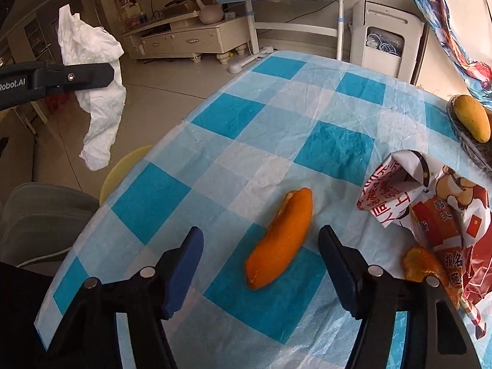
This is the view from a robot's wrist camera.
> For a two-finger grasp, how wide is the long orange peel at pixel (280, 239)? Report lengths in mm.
21 mm
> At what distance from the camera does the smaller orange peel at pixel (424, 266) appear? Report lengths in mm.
83 mm
